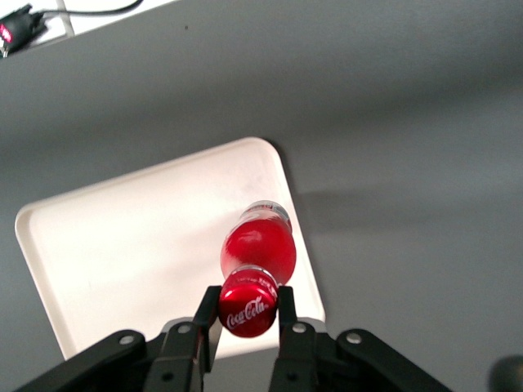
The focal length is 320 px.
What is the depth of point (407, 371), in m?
0.085
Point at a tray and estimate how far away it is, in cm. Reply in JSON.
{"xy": [120, 251], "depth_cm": 41.4}
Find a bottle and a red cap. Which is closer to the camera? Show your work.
Bottle: pixel (258, 249), depth ≈ 18.0 cm
Red cap: pixel (248, 304), depth ≈ 13.2 cm
Comparison: 13.2 < 18.0
Answer: red cap
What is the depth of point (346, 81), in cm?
35.9
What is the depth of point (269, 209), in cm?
25.6
